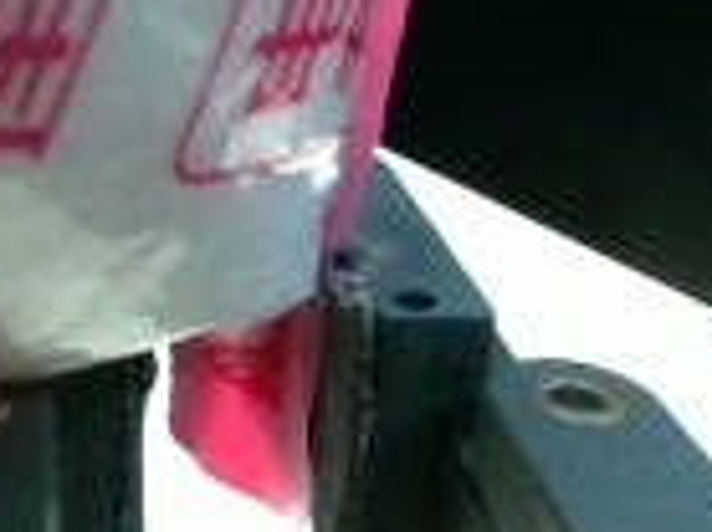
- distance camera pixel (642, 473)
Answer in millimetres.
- 71 mm
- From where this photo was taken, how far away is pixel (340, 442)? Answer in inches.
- 3.3 in
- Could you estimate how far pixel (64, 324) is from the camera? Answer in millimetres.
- 68 mm
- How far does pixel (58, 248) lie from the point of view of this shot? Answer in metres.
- 0.062 m
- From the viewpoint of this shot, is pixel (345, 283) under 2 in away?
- no
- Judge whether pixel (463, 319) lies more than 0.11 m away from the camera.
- no
